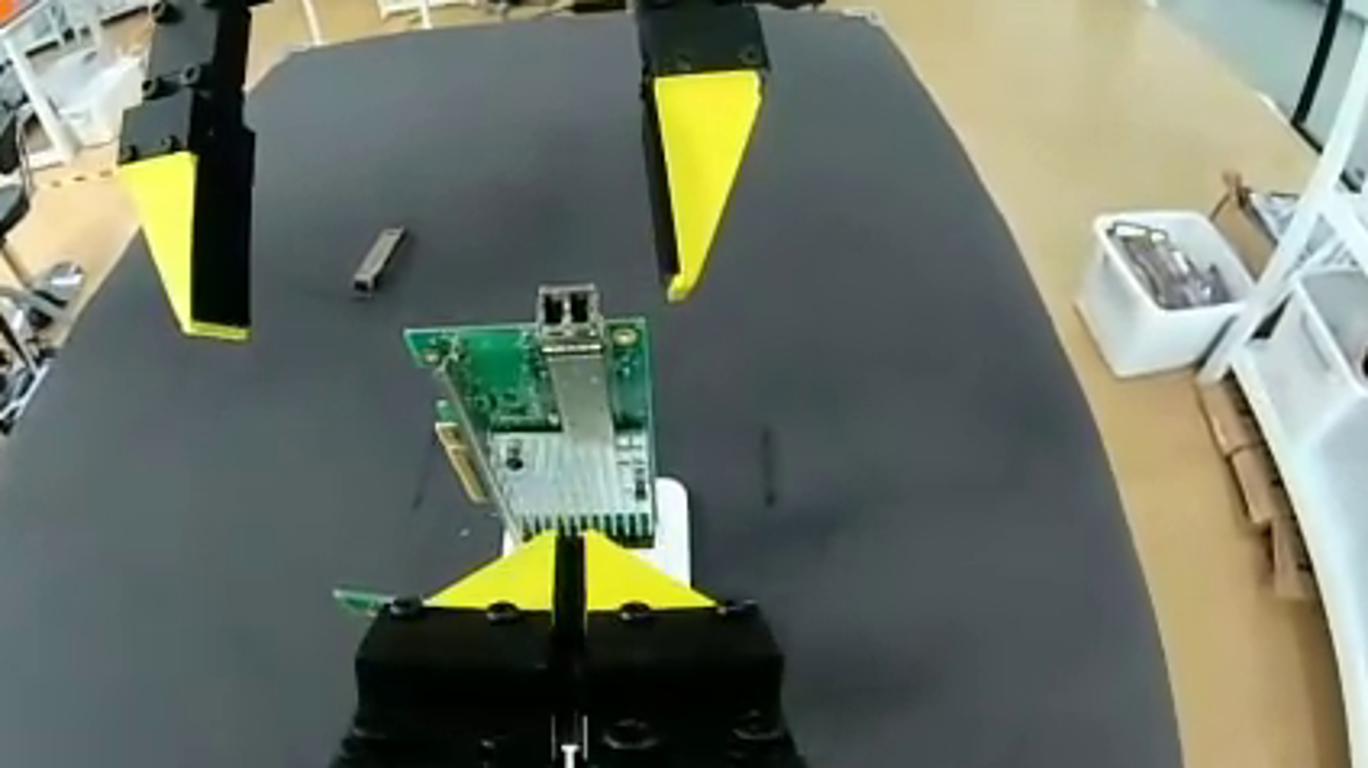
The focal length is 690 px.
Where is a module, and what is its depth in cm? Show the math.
Pixel: (543, 398)
Edge pixels: (437, 422), (650, 413)
Span in pixels = sqrt((650 - 437)^2 + (422 - 413)^2) = 213 px
Physical span: about 6.4 cm
Distance = focal length * physical span / span in pixels = 690 * 6.4 / 213 = 20.7 cm
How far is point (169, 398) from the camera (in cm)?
36.3
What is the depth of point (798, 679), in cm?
22.7
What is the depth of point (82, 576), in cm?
27.4
